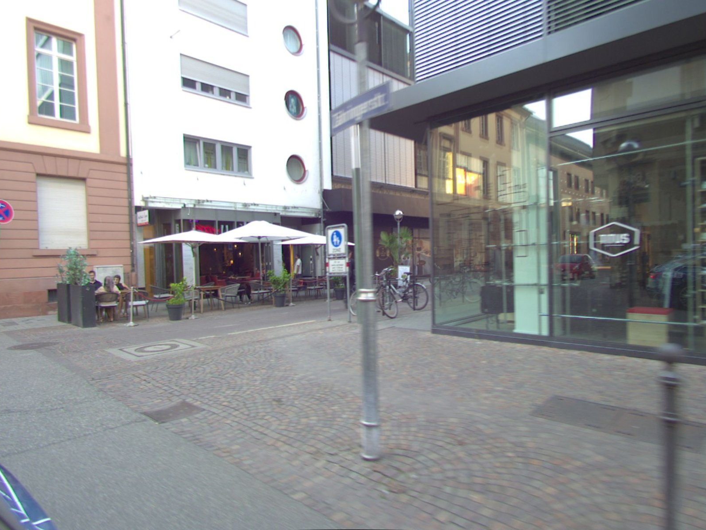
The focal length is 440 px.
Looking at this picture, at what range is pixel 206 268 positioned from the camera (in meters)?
20.7

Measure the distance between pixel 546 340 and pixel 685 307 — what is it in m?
2.14

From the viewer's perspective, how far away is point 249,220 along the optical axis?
1825 cm

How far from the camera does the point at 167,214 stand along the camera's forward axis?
16.5m

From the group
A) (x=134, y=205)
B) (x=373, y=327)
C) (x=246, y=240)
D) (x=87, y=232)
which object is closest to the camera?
(x=373, y=327)

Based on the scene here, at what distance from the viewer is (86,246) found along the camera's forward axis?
14.0 meters

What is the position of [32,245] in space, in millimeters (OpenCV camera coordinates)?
(-9305, -560, 12846)

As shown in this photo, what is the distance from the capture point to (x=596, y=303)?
23.8ft

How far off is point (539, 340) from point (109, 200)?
13.6 meters

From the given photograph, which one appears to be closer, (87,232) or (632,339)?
(632,339)

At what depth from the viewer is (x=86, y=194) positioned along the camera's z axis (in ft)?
45.7

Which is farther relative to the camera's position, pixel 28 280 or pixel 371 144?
pixel 28 280

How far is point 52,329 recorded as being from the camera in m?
10.6

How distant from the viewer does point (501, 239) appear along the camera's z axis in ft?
24.1

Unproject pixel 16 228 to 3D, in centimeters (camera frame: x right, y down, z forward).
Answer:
(-955, -102, 1255)

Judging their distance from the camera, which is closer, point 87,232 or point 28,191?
point 28,191

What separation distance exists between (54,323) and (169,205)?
5.65m

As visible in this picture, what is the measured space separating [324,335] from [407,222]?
18073 mm

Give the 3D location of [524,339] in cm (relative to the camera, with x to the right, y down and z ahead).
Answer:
(266, 112, 680)

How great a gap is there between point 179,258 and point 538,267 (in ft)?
44.4

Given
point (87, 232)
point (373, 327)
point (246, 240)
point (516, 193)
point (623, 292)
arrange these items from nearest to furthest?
point (623, 292) → point (516, 193) → point (373, 327) → point (87, 232) → point (246, 240)

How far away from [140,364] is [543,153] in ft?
45.5

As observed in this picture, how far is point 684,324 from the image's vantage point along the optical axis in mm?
5436
